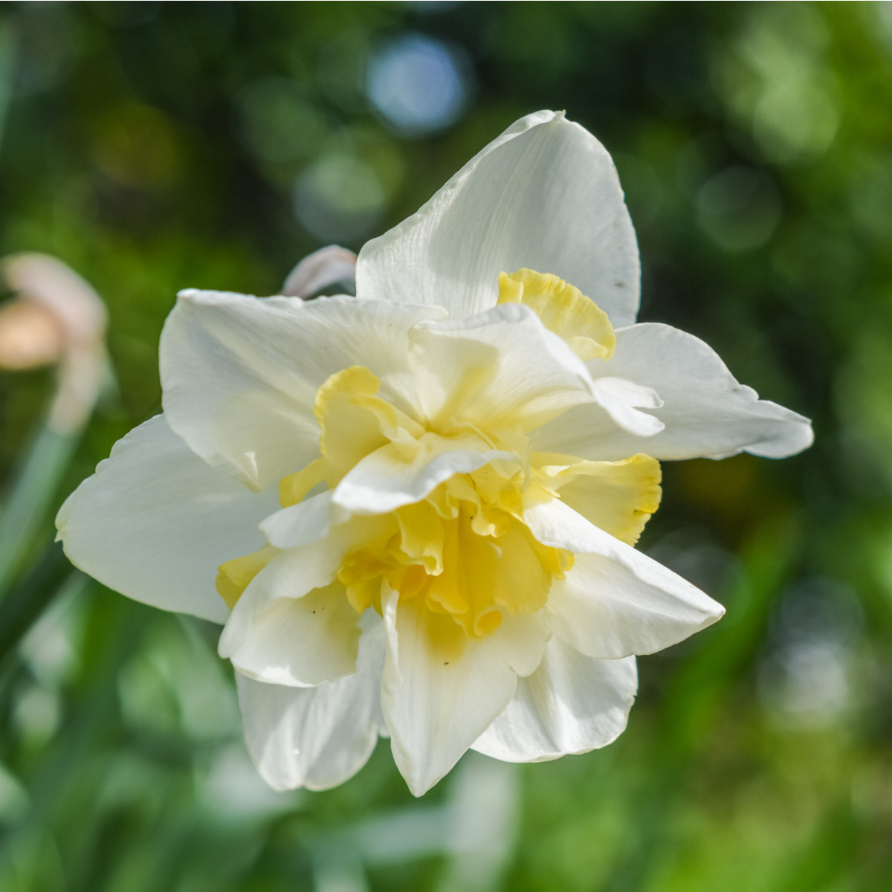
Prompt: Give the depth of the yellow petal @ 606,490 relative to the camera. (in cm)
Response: Roughly 16.7 cm.

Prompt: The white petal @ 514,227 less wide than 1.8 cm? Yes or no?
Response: no

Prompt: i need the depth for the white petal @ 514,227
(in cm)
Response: It's roughly 16.8 cm from the lens.

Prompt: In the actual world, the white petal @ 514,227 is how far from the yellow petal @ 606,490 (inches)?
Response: Approximately 1.4 in.

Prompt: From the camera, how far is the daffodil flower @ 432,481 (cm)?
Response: Roughly 14.8 cm.

